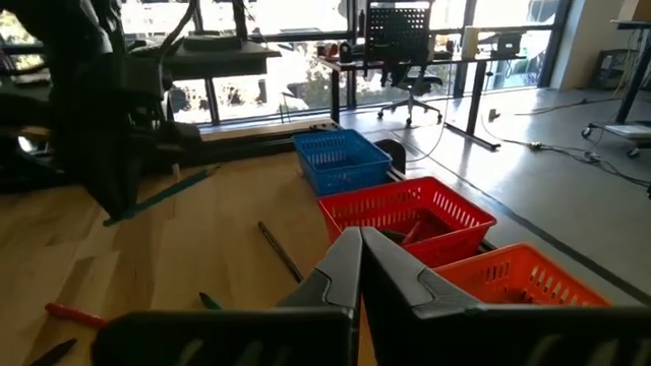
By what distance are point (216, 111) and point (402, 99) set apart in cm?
200.8

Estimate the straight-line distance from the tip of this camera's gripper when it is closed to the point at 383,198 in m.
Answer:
0.290

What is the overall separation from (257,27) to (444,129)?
210.5 cm

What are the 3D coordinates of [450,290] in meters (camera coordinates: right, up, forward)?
(0.023, -0.021, 0.064)

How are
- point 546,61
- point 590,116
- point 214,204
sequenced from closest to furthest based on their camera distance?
1. point 214,204
2. point 590,116
3. point 546,61

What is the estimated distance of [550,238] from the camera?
1687mm

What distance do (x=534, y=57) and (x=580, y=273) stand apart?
150.44 inches

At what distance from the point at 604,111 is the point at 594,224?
107.17 inches

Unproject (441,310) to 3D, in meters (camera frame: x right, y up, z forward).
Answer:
(0.019, -0.022, 0.056)

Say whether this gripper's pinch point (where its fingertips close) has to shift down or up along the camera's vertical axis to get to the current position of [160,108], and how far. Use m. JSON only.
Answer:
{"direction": "up", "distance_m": 0.092}

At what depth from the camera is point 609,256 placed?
1552 mm

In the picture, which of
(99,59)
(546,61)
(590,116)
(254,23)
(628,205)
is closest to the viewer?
(99,59)

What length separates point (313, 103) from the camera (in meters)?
3.547

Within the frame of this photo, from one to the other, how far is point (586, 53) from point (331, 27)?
3.382 meters

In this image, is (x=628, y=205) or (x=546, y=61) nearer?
(x=628, y=205)

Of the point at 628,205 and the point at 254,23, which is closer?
the point at 628,205

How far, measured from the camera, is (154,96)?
12.15 inches

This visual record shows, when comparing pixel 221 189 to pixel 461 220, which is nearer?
pixel 461 220

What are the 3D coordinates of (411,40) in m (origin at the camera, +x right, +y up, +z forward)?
(0.545, 0.975, 2.247)

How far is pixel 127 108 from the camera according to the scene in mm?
294

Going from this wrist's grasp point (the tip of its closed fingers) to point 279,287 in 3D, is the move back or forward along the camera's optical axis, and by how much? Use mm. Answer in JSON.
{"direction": "forward", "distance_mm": 218}

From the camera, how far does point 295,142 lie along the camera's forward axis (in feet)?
1.740

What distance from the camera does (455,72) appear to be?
358.5 cm

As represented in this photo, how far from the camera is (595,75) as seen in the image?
14.208ft

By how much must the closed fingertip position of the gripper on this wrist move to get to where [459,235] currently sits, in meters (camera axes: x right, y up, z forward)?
(0.109, -0.031, 0.199)

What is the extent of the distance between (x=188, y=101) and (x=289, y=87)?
40.40 inches

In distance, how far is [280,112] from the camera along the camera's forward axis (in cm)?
353.1
